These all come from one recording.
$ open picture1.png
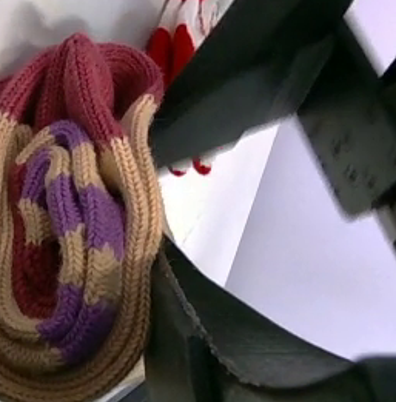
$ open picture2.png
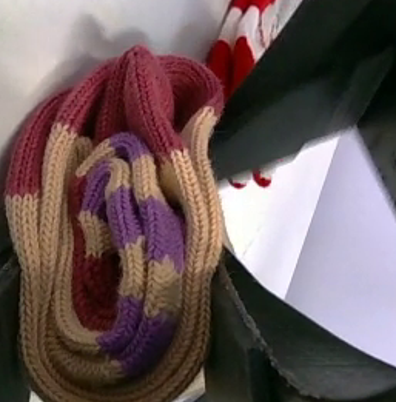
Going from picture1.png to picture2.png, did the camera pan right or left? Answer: left
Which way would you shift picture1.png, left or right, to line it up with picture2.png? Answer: right
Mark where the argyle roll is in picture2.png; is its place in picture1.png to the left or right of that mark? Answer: left
